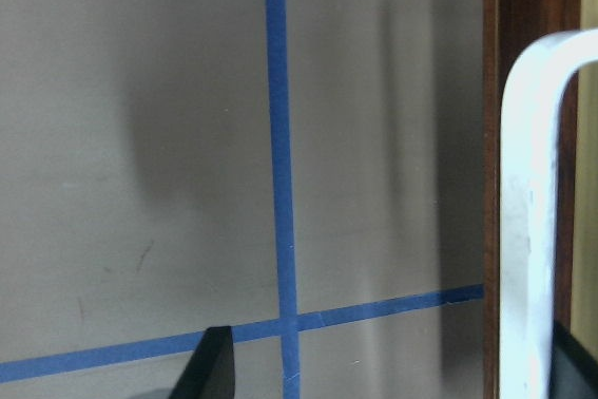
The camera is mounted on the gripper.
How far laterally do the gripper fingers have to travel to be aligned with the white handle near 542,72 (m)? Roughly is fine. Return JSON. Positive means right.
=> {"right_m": 0.04}
